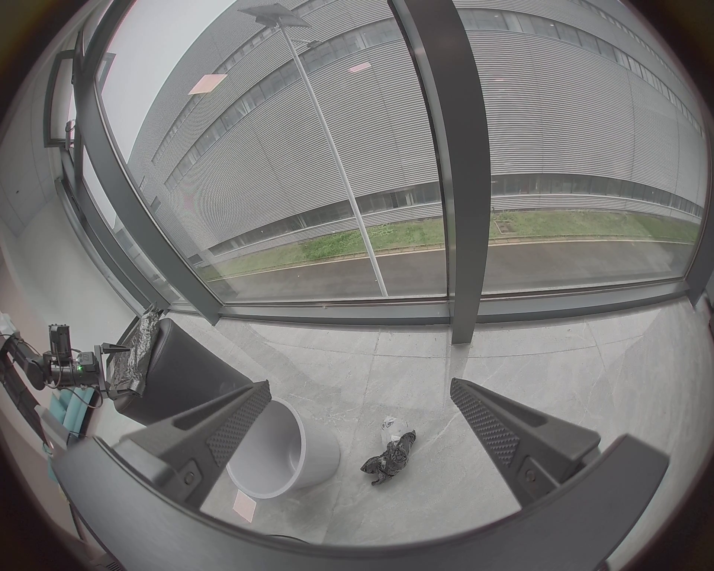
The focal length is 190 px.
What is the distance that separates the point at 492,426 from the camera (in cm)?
5.3

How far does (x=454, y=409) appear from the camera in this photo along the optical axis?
42.5 centimetres

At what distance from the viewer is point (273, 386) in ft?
2.182
